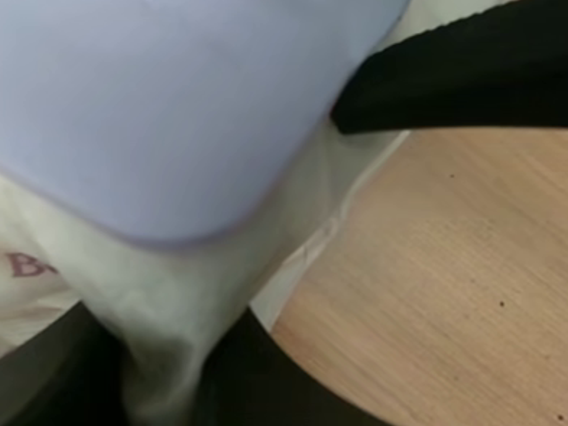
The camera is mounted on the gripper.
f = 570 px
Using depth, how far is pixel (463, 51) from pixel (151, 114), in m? 0.044 m
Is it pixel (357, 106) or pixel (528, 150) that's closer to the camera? Pixel (357, 106)
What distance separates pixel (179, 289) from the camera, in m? 0.088 m
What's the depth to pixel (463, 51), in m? 0.080 m
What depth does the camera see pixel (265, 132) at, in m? 0.077 m
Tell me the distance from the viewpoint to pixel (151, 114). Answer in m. 0.074 m
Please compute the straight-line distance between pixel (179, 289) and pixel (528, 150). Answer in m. 0.158 m
